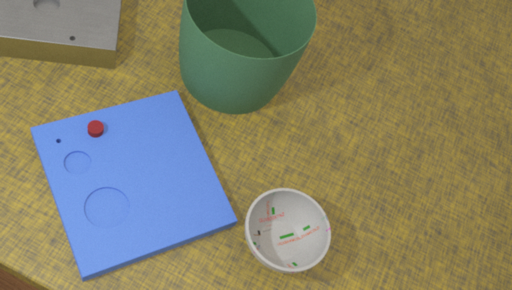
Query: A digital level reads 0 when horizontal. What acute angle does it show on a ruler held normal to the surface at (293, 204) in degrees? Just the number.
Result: 29
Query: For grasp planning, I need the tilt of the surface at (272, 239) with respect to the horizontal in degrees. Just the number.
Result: 0
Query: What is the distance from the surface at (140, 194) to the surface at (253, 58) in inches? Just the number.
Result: 8.2
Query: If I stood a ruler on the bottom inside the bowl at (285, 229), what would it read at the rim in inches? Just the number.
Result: 1.6
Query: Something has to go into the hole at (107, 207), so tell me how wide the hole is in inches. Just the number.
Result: 2.0
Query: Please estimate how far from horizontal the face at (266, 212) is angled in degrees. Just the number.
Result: 48
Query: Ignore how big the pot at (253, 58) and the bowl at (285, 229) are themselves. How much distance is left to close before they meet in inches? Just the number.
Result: 5.0
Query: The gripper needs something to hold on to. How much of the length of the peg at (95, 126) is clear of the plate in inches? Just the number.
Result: 0.4
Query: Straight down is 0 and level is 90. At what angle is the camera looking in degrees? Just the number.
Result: 32
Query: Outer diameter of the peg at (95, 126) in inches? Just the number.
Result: 0.8
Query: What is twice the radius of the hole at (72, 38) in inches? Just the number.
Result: 0.3
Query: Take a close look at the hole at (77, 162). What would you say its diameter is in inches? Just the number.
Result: 1.3
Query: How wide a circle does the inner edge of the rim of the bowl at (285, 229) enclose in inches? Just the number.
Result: 3.8
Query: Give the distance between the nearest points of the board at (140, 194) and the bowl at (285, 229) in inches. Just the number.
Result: 0.6
